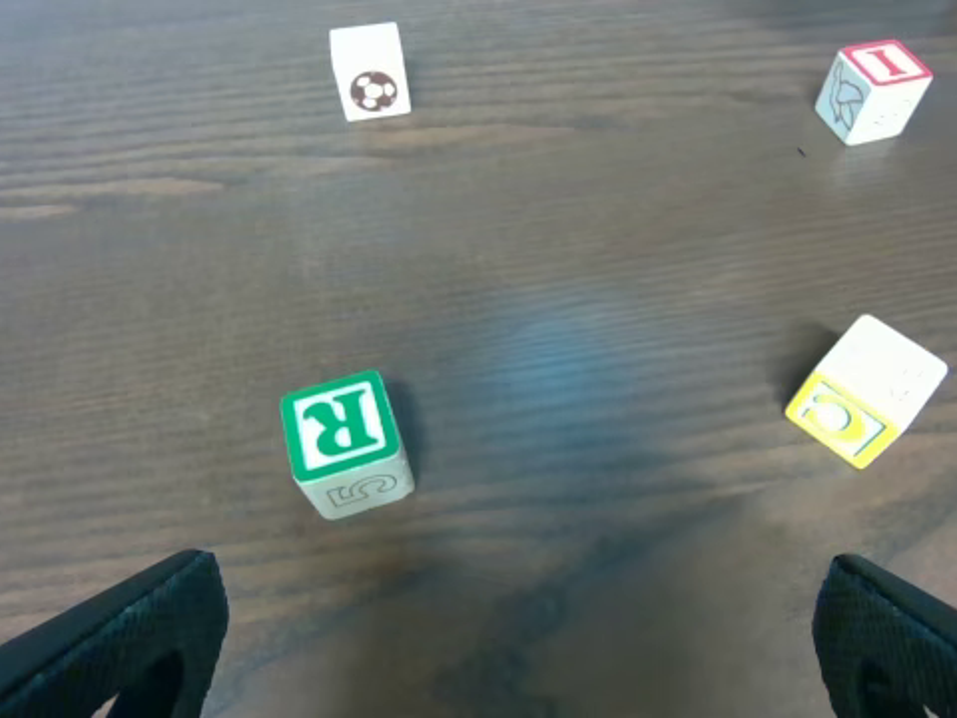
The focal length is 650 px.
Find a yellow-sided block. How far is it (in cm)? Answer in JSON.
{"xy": [836, 417], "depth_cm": 20.0}
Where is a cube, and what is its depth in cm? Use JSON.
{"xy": [880, 76], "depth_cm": 27.1}
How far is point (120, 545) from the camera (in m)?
0.196
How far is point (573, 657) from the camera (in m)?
0.179
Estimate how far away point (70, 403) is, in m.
0.223
